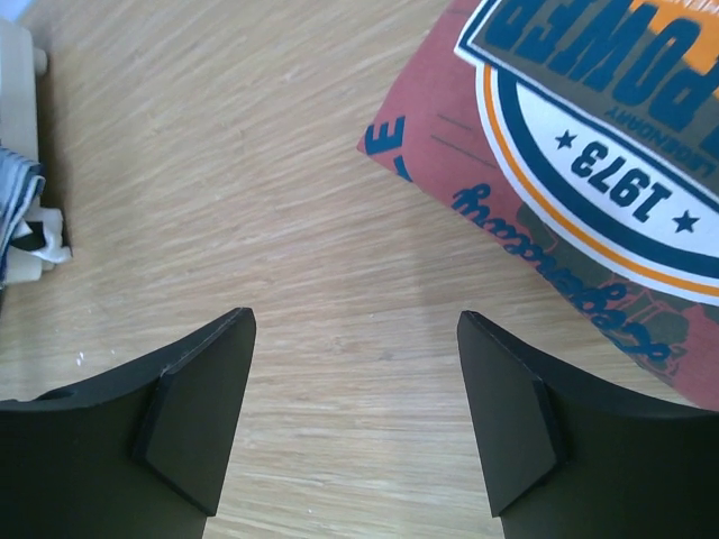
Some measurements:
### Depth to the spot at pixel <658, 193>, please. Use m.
About 0.149m.

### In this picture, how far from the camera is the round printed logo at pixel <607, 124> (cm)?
About 15.7cm.

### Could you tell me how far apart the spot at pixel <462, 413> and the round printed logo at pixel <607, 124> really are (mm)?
About 150mm.

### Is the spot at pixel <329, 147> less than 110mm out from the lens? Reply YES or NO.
NO.

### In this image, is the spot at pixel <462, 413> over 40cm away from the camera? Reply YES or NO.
NO.

